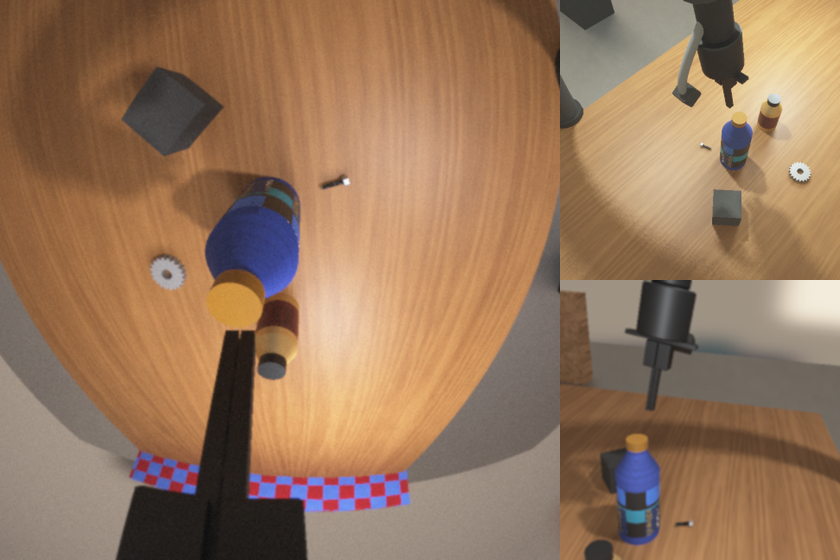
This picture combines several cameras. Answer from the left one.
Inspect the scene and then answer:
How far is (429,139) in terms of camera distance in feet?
0.733

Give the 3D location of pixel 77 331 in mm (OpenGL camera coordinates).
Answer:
(-411, -107, -441)

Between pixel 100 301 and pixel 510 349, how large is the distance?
7.445 feet

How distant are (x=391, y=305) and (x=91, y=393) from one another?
30.77 inches

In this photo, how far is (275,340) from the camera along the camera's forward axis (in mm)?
277

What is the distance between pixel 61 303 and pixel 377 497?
1046 millimetres

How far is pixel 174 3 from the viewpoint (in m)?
0.158

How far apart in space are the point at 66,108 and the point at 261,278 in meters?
0.338

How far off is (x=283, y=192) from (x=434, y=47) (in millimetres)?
225

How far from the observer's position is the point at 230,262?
15.1 centimetres

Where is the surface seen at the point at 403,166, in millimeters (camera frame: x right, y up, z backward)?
(127, 116, -243)

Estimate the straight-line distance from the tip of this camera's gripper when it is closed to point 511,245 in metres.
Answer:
0.375

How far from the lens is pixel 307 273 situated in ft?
1.059

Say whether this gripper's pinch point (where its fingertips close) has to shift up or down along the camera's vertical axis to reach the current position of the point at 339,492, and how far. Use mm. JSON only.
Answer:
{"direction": "down", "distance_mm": 683}

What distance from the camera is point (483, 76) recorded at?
172 mm

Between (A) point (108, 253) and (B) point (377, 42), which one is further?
(A) point (108, 253)

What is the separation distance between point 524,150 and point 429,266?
0.647 feet

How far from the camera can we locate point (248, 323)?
14.6 cm

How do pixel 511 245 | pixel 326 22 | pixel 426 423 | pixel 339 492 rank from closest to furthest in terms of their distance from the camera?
pixel 326 22
pixel 511 245
pixel 426 423
pixel 339 492

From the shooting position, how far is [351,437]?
55.4 cm

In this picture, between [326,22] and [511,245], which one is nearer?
[326,22]

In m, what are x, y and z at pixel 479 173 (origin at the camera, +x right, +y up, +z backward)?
(0.226, 0.118, -0.232)

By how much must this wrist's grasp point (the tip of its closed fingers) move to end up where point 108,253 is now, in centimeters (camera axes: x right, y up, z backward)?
(-22.8, 5.9, -23.3)

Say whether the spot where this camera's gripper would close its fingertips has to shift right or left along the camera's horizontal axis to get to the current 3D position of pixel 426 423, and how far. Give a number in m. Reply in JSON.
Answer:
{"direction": "right", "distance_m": 0.363}

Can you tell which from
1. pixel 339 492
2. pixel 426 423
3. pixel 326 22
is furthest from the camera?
pixel 339 492

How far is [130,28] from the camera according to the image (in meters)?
0.169
